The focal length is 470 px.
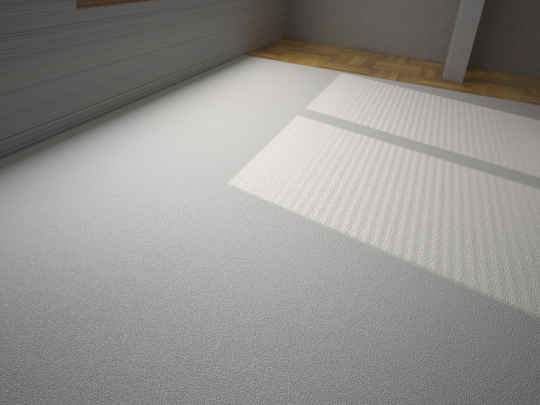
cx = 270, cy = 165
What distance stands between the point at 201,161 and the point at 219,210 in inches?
20.5

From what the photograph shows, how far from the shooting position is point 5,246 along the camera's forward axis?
1706 mm

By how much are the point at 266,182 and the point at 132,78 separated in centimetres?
143

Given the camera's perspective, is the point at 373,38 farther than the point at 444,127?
Yes

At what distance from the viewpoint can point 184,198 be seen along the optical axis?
7.03 feet

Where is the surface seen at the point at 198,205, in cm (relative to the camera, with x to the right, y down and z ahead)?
(-32, 18, 209)

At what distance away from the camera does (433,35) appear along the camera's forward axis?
558 cm

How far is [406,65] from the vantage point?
5285 mm

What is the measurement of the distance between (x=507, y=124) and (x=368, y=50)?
2.62m

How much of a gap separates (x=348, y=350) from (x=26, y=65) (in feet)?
6.66

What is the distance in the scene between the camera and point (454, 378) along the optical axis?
4.41 ft

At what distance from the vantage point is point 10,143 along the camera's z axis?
2.36m

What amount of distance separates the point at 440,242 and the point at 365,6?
438 centimetres

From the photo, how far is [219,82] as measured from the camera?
3.95 m

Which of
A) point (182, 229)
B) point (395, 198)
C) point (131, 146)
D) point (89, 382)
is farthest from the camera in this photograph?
point (131, 146)

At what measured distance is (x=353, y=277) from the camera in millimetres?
1724

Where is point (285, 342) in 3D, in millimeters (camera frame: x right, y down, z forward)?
(47, 537, 1412)

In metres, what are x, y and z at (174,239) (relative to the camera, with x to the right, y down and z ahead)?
(-0.38, 0.29, 1.84)

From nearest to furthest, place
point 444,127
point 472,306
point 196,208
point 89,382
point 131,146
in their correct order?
point 89,382 < point 472,306 < point 196,208 < point 131,146 < point 444,127

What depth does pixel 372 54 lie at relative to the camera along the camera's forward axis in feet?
18.8

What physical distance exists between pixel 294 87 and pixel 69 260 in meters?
2.71

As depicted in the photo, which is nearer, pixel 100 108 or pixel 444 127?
pixel 100 108

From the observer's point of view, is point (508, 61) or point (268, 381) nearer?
point (268, 381)
